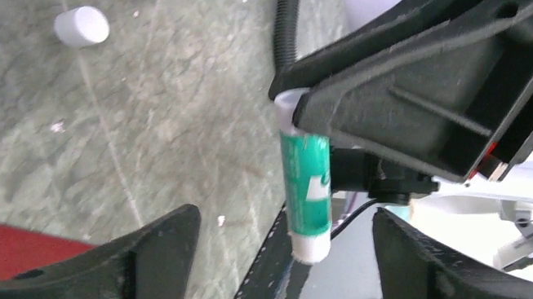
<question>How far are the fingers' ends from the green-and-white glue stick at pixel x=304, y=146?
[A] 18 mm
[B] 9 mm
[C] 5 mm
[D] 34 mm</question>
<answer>[D]</answer>
